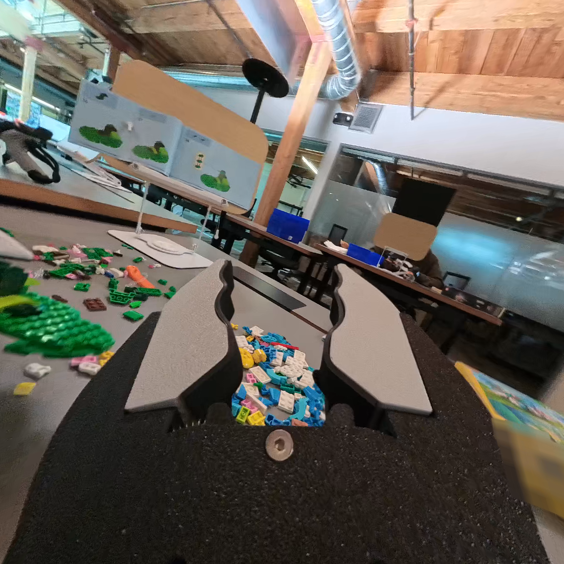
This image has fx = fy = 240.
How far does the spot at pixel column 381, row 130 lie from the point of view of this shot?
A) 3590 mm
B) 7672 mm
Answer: A
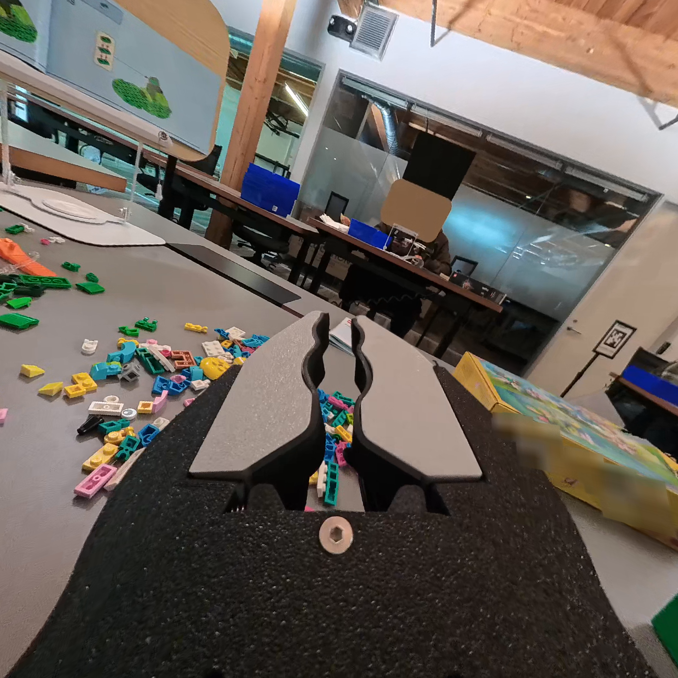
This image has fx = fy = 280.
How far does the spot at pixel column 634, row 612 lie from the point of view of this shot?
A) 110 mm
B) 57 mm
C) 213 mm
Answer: C
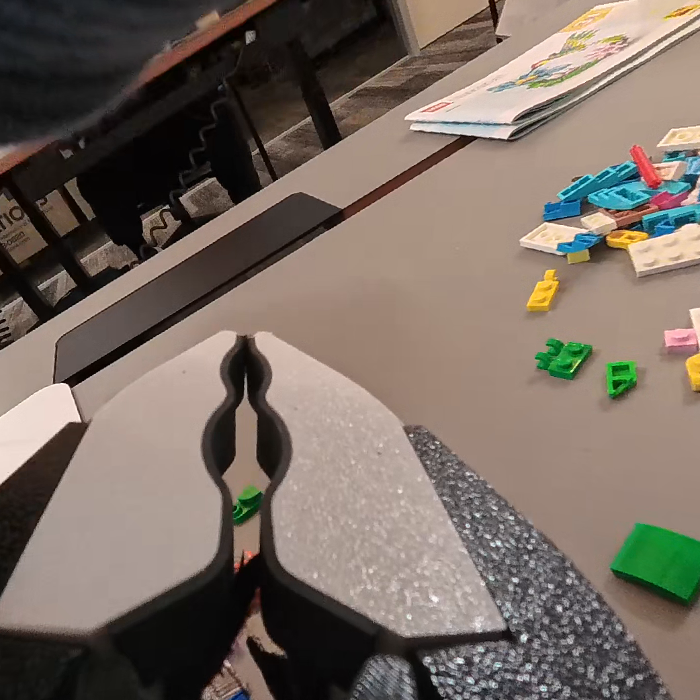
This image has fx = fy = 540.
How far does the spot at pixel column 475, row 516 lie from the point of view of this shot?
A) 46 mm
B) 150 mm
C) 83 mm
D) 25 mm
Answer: C
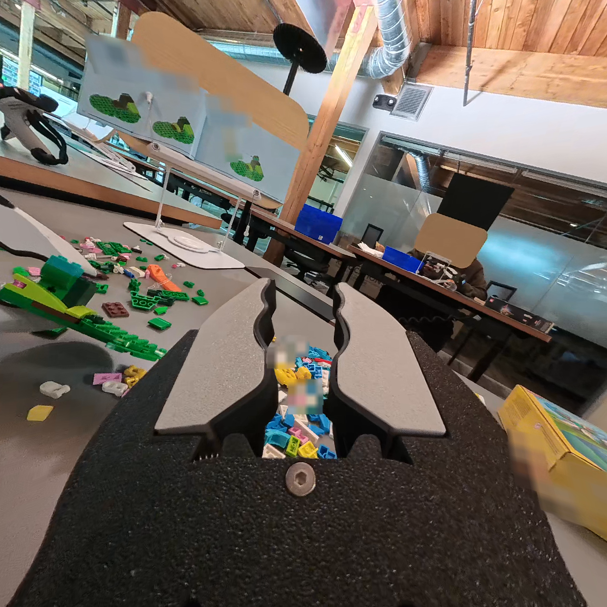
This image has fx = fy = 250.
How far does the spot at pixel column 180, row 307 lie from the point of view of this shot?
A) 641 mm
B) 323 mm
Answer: B
